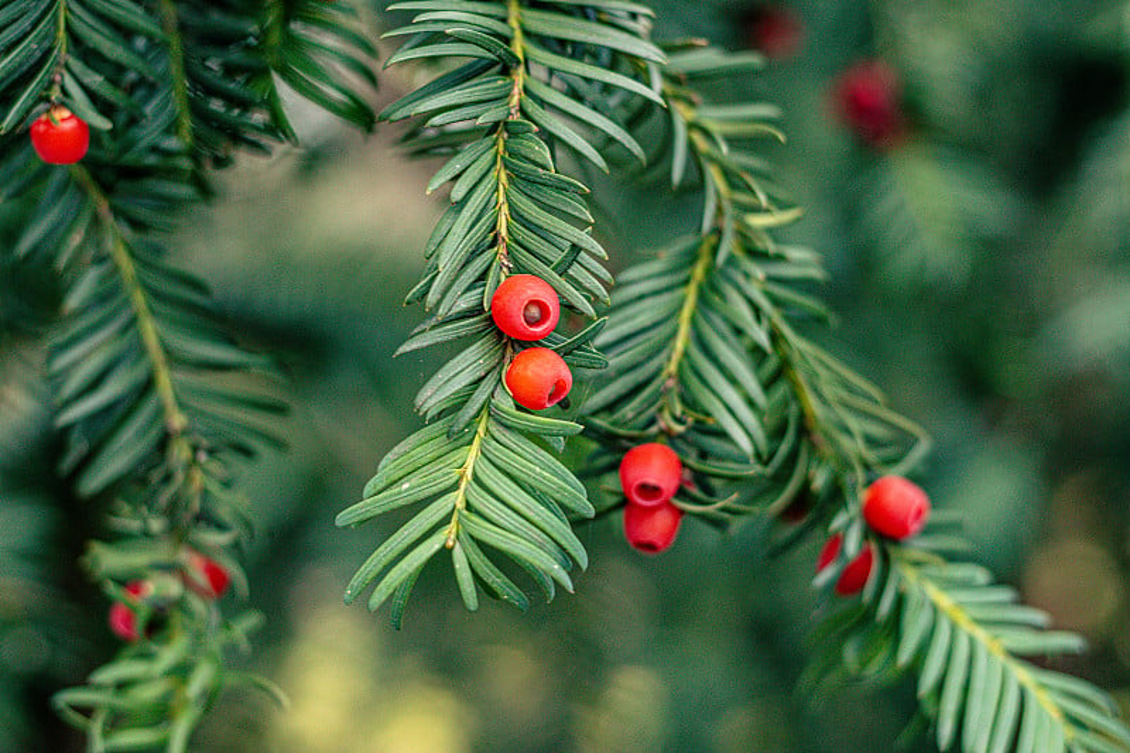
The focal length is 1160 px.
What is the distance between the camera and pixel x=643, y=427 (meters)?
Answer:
0.173 meters
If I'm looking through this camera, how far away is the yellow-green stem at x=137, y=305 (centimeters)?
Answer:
19.0 centimeters
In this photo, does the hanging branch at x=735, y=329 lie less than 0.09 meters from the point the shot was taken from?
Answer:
nope
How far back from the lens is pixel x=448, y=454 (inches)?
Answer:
5.9 inches
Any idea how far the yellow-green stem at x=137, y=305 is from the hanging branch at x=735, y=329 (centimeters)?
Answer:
9.7 centimeters
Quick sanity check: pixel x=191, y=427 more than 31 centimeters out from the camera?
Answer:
nope
